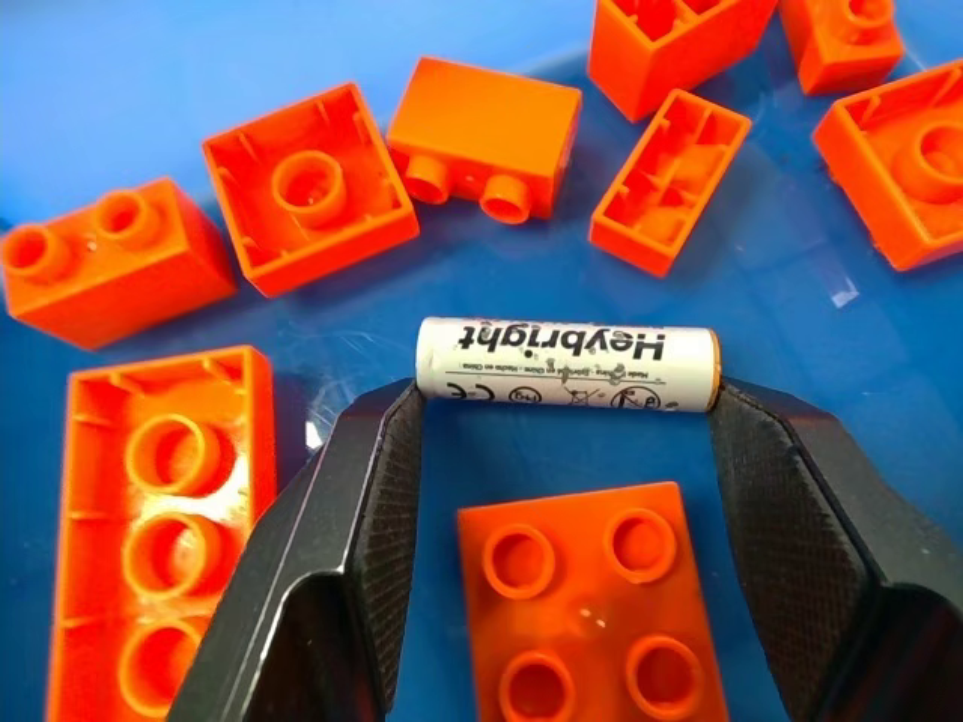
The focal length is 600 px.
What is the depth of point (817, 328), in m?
0.111
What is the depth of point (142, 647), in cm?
8.5
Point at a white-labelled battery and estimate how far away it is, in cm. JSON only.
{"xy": [568, 364], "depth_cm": 9.9}
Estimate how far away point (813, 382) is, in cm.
10.8
